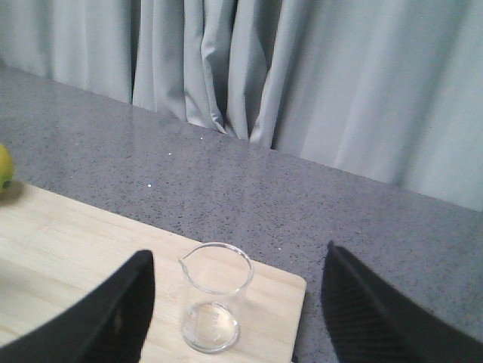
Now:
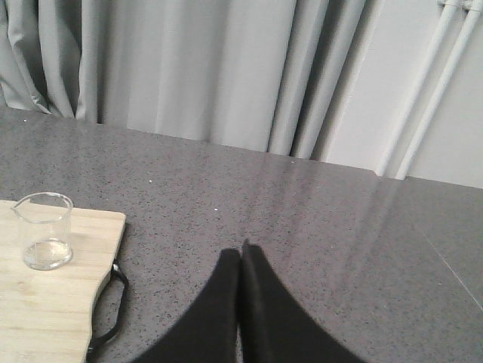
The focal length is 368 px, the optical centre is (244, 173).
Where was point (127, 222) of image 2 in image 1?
[306, 292]
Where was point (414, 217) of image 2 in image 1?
out of view
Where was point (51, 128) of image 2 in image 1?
[225, 149]
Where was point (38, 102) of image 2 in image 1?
[217, 120]
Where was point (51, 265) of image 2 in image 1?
[213, 348]
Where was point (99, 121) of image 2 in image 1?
[272, 147]
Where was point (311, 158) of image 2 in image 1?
out of view
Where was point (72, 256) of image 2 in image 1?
[238, 337]
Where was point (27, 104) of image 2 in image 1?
[206, 122]
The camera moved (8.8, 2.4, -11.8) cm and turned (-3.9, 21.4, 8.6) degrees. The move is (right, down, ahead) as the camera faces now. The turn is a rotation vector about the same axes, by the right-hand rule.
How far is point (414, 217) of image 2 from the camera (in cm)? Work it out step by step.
Same point in image 1: out of view, so can't triangulate
Estimated depth ≈ 65.6 cm
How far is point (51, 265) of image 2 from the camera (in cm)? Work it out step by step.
Same point in image 1: (213, 348)
Lens distortion: small
With the camera's turn undone = (213, 348) rotated by (3.9, -21.4, -8.6) degrees = (95, 346)
Parallax in y = 346 - 265 = 81 px
Pixels from centre = 346 - 173 = 173 px
Depth = (focal length · move down - pixels from centre · move ahead) / parallax = (368 · 2.4 - 173 · (-11.8)) / 81 = (883.2 - (-2041.4)) / 81 = 2924.6 / 81 = 36.1 cm
